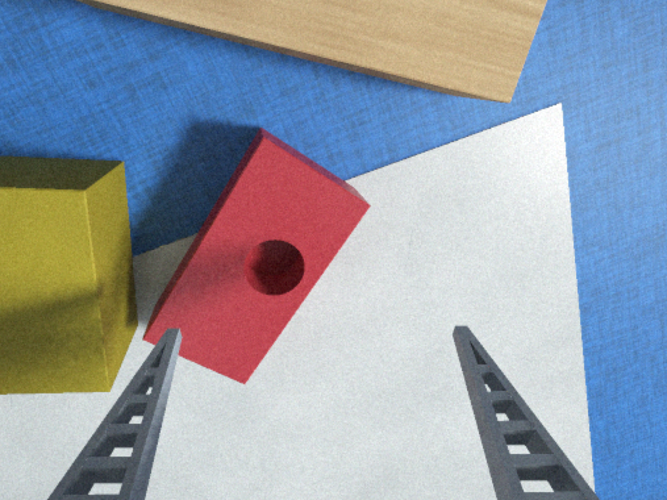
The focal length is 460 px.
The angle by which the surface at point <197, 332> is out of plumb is 90 deg.
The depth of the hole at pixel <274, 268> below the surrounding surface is 19 mm.
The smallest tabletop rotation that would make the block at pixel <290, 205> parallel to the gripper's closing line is 56 deg.
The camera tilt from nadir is 24 deg.
